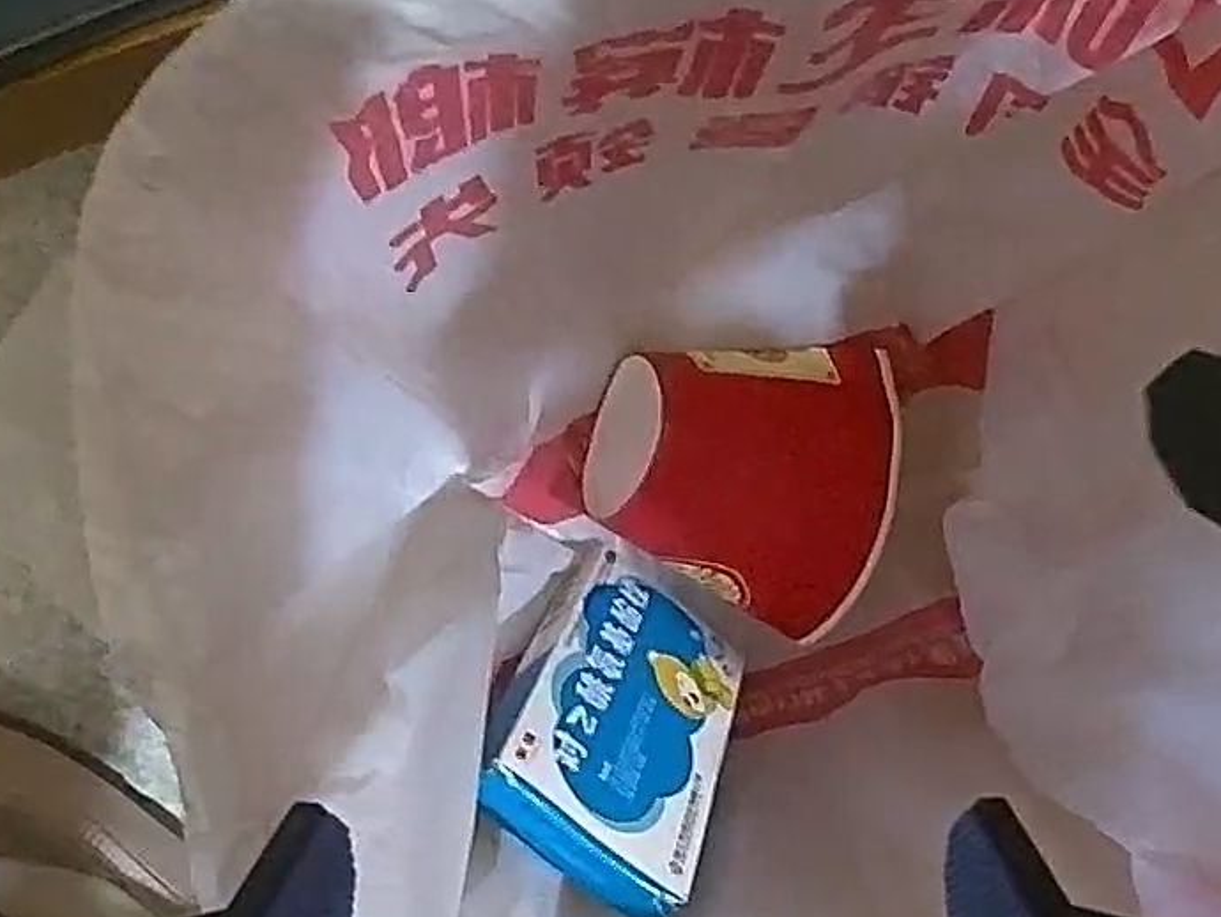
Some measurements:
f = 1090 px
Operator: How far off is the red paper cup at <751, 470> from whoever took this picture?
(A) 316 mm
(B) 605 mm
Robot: (A)
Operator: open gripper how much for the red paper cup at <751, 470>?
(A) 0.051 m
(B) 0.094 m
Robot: (B)
